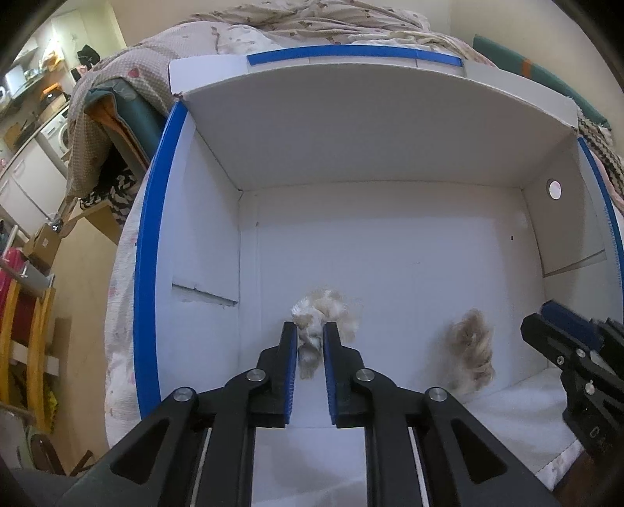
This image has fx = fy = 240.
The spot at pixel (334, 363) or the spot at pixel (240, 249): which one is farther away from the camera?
the spot at pixel (240, 249)
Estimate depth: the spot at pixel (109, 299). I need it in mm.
219mm
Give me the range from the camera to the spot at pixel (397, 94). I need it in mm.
111mm
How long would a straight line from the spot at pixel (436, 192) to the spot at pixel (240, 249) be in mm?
191mm
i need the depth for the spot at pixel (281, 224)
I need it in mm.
205mm
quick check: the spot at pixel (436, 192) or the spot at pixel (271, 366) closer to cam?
the spot at pixel (271, 366)
